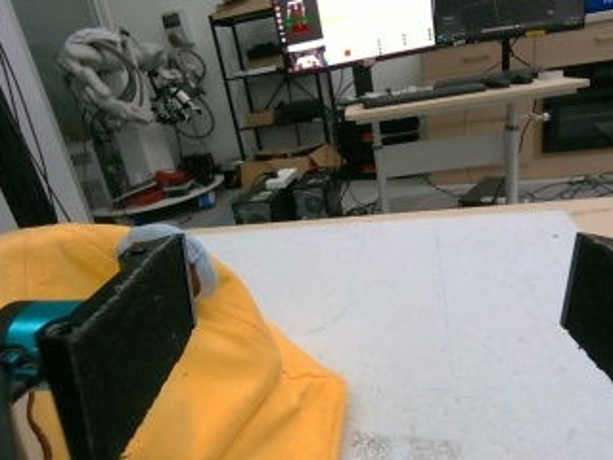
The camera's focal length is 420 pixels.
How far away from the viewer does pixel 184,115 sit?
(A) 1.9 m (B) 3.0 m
B
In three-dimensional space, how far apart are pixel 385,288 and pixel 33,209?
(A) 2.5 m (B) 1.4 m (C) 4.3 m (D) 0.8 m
B
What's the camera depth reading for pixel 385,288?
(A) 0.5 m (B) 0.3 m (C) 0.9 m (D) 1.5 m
B
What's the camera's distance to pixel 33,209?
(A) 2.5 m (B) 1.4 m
B
